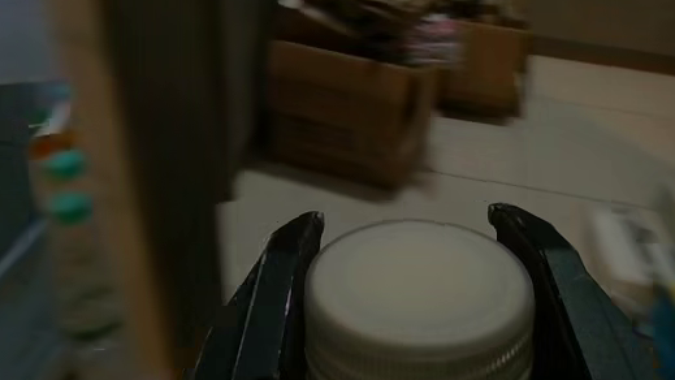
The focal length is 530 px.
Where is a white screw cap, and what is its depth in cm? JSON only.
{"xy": [416, 309], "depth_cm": 7.3}
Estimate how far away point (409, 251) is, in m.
0.086
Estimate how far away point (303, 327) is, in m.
0.074
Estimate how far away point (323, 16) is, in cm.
126.3
